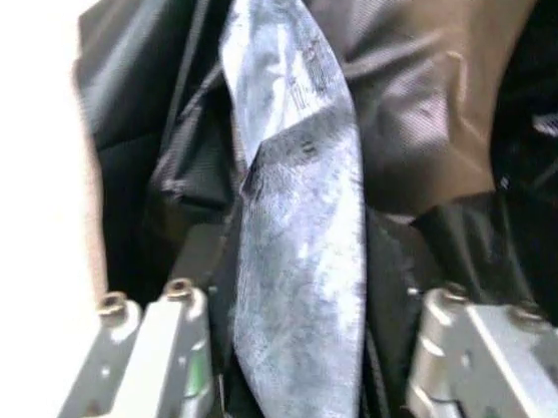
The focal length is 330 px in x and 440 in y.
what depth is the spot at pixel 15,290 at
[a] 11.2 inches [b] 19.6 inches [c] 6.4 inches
c
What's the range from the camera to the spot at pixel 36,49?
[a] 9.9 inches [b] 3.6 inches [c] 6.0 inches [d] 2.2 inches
c
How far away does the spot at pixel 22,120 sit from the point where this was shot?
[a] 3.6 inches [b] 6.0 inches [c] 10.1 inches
b
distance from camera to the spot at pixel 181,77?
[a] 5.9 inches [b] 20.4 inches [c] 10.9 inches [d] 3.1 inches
a
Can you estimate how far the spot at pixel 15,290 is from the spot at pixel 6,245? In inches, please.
0.7 inches.
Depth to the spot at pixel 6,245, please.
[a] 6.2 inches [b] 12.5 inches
a
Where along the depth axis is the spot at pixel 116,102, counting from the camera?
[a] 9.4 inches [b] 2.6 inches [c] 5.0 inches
c
